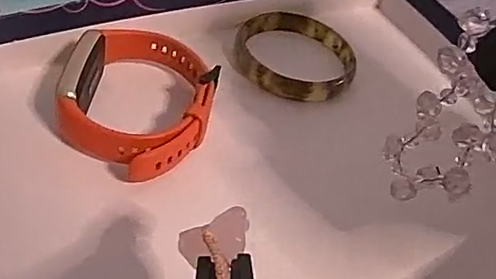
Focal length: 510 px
sensor-to-orange watch distance: 17.9 cm.
the orange watch span across: 6.1 cm.
